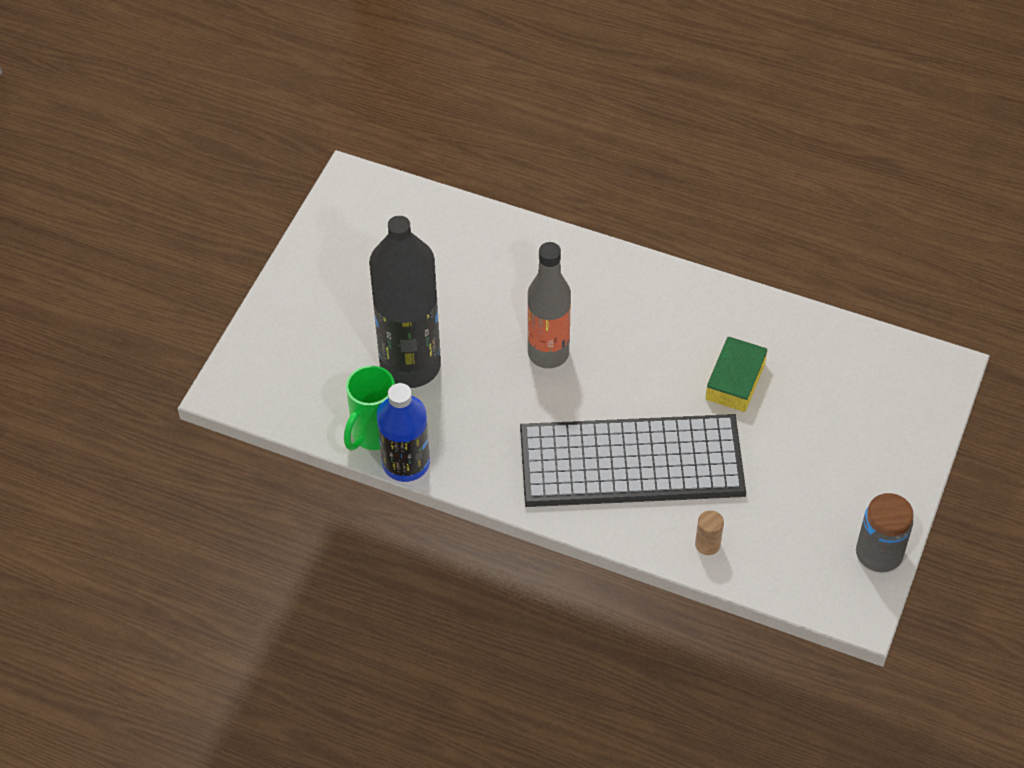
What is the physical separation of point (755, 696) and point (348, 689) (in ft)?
2.239

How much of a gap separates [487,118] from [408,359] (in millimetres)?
1431

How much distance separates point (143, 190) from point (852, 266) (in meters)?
1.404

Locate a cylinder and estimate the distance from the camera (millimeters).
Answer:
[709, 532], 2673 millimeters

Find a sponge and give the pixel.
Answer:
(736,374)

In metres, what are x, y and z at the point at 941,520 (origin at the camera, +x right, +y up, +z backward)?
(0.760, -0.241, -3.604)

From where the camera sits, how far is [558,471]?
278.3 cm

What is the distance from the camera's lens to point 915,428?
283.6cm

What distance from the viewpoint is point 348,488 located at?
3651 mm

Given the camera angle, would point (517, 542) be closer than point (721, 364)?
No

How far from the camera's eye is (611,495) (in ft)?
9.056

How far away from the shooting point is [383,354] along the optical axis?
2.840 m

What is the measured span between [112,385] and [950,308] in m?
1.584

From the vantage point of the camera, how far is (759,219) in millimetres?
4001

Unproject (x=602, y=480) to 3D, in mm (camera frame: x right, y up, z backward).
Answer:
(123, -131, -2772)

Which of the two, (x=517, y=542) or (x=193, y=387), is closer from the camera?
(x=193, y=387)

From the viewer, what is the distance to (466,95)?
4.194m

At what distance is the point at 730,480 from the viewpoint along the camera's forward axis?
2769 millimetres

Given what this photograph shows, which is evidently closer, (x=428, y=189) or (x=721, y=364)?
(x=721, y=364)
